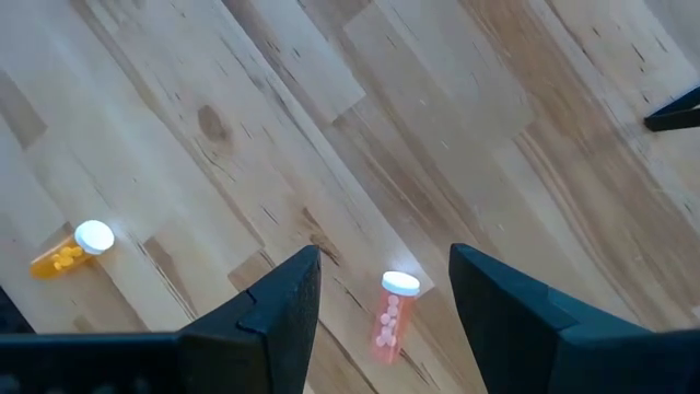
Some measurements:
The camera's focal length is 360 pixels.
Q: Can you tell whether the salmon bottle at pixel column 399, row 284 is broader than 0.4 inches?
A: Yes
Q: How wide is the white cap at pixel column 93, row 231, so I know how far to open the claw? Tell me briefly.
A: 1.1 inches wide.
Q: What is the distance between the camera and the salmon bottle at pixel column 399, row 284? Answer in a sentence.
A: It's about 9.9 inches away.
